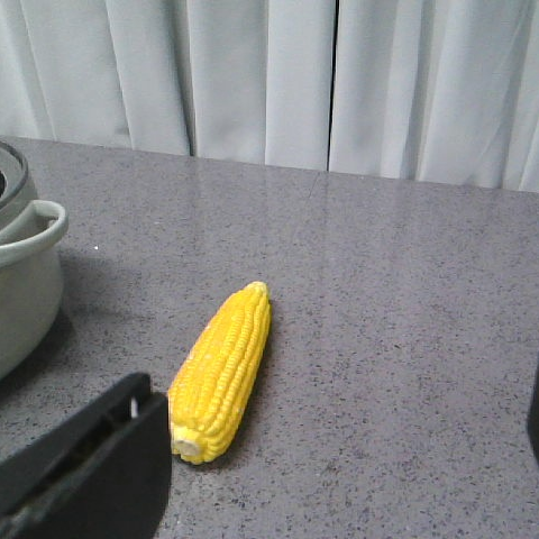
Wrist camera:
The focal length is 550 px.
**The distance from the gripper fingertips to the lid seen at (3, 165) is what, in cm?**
approximately 40.3 cm

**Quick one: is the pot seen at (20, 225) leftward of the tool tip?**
yes

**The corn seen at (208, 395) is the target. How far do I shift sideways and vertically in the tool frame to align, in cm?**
left: 8.5 cm / down: 13.4 cm

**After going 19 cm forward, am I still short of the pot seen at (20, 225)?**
yes

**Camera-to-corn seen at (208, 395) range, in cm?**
approximately 35.0 cm

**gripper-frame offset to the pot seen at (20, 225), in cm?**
left: 21.3 cm / down: 3.9 cm / forward: 25.4 cm

